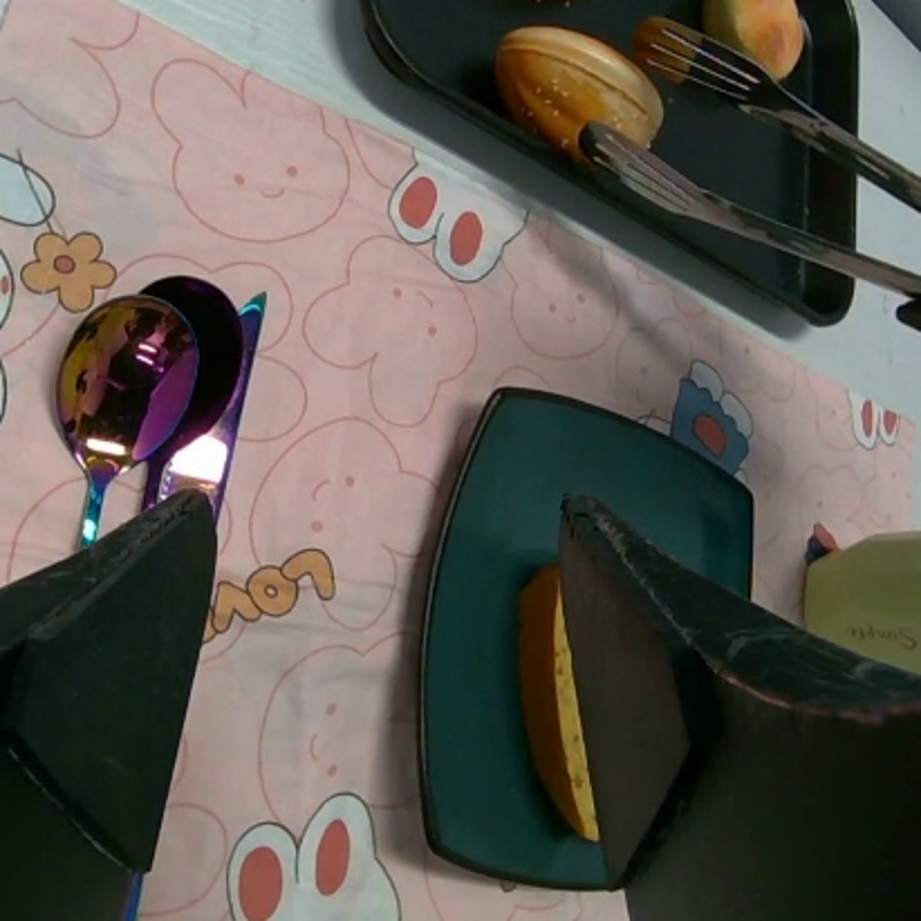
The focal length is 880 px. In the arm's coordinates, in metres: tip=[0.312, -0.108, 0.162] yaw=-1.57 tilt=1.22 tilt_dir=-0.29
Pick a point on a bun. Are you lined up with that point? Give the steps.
Bun: at (579, 86)
Where the gripper would land if lowered straight down: (100, 557)
Error right in the image ≈ 0.153 m
Error up in the image ≈ 0.190 m
Image right, in the arm's axes = (cos(yaw), sin(yaw)) = (cos(-1.57), sin(-1.57)) = (0.001, -1.000)
Image up, in the arm's axes = (-sin(yaw), cos(yaw)) = (1.000, 0.001)
Move = error right × image right + error up × image up = 0.153 × (0.001, -1.000) + 0.190 × (1.000, 0.001) = (0.190, -0.153) m
New position = tip + move = (0.312, -0.108) + (0.190, -0.153) = (0.502, -0.261) m
Distance to move = √(0.190² + (-0.153)²) = 0.244 m
Lined up (within 0.02 m)? 0.244 ≥ 0.02, so no
